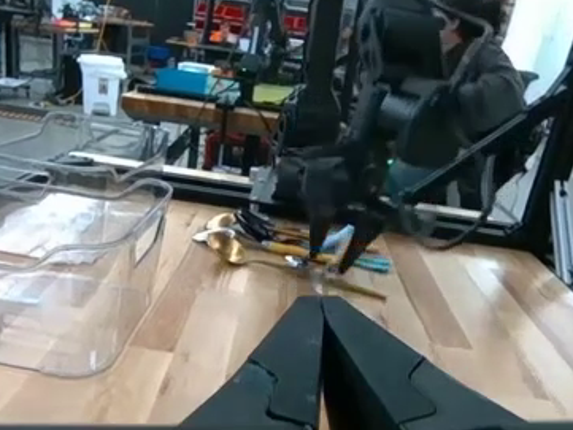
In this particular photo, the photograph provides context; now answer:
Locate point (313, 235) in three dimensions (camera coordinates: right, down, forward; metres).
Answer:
(0.030, 0.024, 0.586)

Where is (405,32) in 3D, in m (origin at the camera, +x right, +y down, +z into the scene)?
(0.113, -0.174, 0.498)

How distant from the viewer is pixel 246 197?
0.773m

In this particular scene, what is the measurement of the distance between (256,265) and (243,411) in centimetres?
53.0

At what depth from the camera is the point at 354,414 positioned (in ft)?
0.251

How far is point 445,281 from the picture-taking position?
624 millimetres

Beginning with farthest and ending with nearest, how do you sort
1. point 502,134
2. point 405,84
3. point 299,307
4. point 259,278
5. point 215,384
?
point 502,134 > point 259,278 > point 405,84 > point 215,384 > point 299,307

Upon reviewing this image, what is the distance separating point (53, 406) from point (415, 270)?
44.6cm

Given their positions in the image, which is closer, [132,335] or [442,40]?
[132,335]

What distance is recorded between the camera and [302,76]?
0.723 metres

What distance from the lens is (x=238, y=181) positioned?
2.720ft

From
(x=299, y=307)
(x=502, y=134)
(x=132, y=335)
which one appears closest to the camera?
(x=299, y=307)

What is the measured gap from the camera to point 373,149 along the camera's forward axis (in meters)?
0.510

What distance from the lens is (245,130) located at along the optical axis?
1.767 metres

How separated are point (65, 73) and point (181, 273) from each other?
4902mm

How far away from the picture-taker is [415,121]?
0.451 m

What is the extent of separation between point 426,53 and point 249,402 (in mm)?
498

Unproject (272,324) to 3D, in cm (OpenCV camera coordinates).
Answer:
(-1.3, 10.1, 47.1)

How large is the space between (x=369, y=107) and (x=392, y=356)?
0.444 meters

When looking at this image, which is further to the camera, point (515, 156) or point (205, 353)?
point (515, 156)

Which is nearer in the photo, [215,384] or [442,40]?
[215,384]

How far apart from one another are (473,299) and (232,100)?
138.7 cm

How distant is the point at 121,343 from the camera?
0.401 metres
